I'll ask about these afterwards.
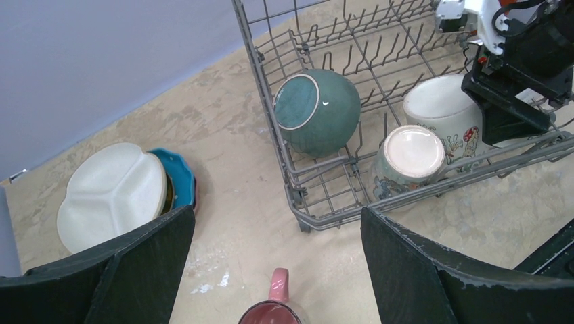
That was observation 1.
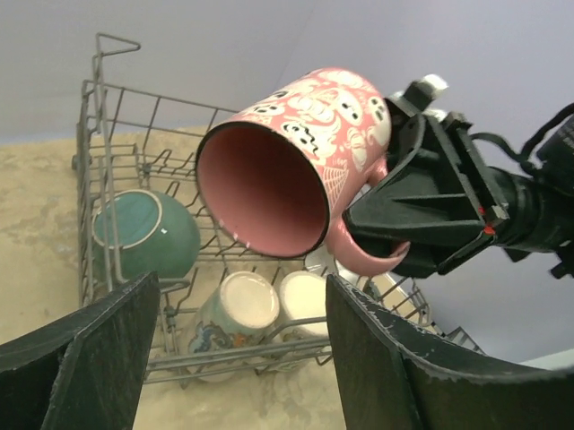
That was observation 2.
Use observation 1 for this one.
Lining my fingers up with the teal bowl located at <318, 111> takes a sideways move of 1.9in right.
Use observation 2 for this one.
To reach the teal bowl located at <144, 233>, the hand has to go left.
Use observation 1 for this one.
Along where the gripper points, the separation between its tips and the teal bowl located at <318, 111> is 10.5in.
